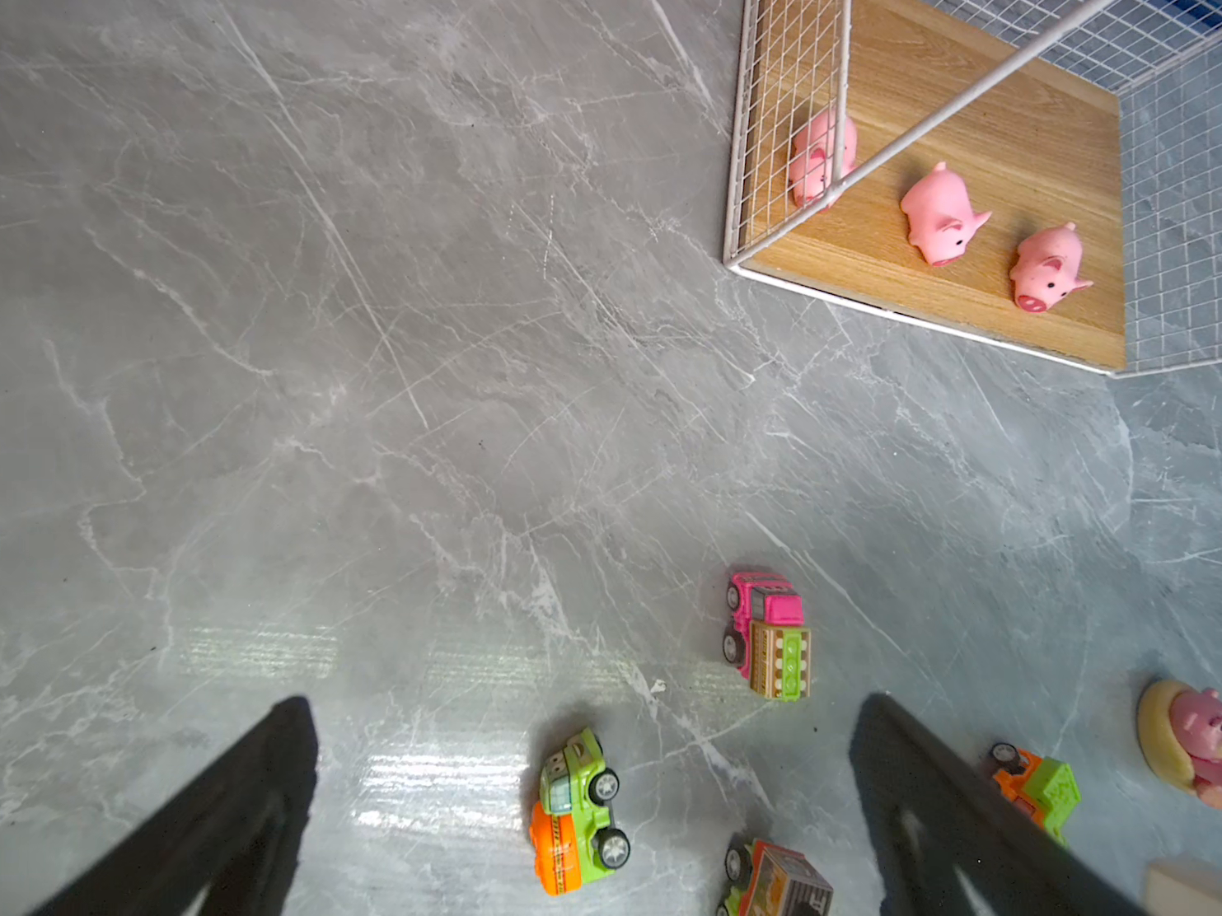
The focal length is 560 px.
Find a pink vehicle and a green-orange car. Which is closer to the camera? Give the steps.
Pink vehicle: pixel (760, 595), depth ≈ 26.0 cm
Green-orange car: pixel (578, 842), depth ≈ 22.4 cm
Compare the depths: 22.4 < 26.0
Closer: green-orange car
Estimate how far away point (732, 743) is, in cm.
27.4
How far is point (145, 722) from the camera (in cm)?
20.7
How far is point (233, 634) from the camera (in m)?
0.218
